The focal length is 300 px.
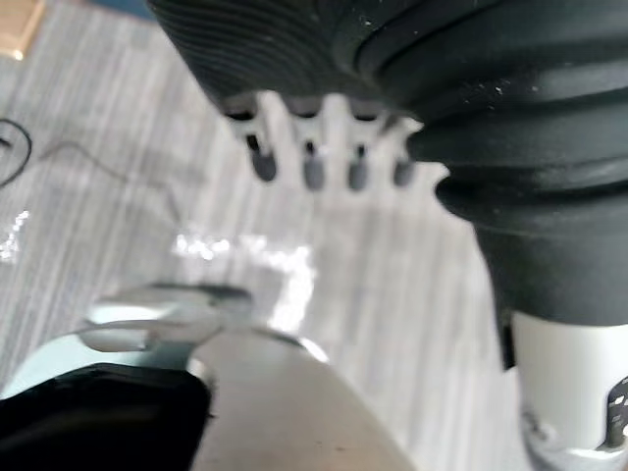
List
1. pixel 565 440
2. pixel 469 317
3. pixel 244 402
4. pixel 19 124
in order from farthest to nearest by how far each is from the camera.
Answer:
pixel 469 317 → pixel 19 124 → pixel 244 402 → pixel 565 440

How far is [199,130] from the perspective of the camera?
53.7 cm

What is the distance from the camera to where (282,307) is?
1.856 ft

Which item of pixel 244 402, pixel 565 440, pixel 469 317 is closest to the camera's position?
pixel 565 440

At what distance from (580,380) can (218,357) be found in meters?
0.173

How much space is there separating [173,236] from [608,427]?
1.823ft

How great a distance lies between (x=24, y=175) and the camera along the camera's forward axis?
1.488ft

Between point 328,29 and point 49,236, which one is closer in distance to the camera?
point 328,29

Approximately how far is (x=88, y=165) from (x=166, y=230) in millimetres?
157

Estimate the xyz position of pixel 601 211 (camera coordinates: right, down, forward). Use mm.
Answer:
(43, -5, 45)

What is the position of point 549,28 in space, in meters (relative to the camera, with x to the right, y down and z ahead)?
(0.029, -0.028, 0.037)

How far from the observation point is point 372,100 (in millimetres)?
80

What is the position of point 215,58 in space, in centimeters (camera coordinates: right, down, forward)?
(-2.4, -4.1, 6.4)

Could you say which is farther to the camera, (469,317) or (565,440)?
(469,317)

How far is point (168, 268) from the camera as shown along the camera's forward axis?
0.508 metres

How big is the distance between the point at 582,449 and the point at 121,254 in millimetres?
578

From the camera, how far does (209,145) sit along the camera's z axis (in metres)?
0.540

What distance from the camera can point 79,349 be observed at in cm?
19.0

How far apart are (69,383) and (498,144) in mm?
232

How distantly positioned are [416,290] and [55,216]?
2.250 ft

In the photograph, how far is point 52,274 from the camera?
0.455 meters

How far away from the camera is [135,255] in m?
0.494

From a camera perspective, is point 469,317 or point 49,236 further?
point 469,317
